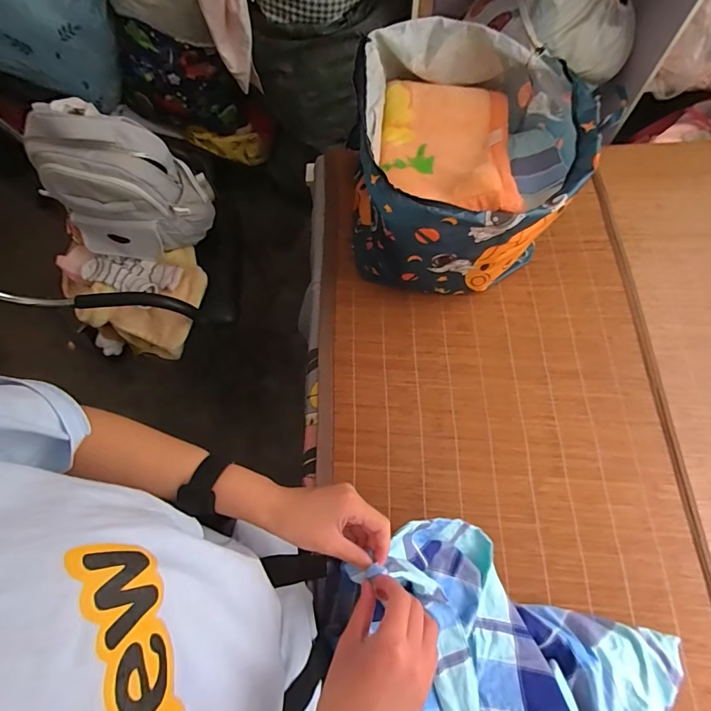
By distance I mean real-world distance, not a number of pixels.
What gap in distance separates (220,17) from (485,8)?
2.827ft

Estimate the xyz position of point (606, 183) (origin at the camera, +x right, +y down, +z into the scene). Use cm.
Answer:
(63.4, -43.5, 105.8)

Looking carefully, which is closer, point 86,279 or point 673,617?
point 673,617

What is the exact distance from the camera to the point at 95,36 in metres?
1.281

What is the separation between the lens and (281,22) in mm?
1184

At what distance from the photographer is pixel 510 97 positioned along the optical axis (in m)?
0.972

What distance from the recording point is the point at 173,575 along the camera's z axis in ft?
0.914

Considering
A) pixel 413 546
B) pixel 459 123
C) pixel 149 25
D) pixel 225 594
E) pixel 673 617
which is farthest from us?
pixel 149 25

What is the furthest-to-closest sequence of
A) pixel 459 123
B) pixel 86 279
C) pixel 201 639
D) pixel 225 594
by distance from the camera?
pixel 86 279
pixel 459 123
pixel 225 594
pixel 201 639

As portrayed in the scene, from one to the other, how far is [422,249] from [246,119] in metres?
1.094

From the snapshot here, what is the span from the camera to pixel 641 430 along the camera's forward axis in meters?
0.858

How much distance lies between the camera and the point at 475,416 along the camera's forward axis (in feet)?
2.948

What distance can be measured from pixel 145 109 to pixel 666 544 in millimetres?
1933

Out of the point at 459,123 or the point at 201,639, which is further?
the point at 459,123

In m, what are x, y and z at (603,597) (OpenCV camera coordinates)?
(0.448, 0.437, 0.757)

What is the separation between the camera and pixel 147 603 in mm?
253

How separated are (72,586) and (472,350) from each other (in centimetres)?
85.5

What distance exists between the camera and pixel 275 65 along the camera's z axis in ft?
4.358

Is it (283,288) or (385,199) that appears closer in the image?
(385,199)

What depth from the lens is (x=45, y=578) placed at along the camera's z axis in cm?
21.3

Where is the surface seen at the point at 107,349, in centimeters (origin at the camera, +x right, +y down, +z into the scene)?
(-74.4, -1.8, 125.7)

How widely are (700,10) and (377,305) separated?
1187mm

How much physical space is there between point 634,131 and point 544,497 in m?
1.263
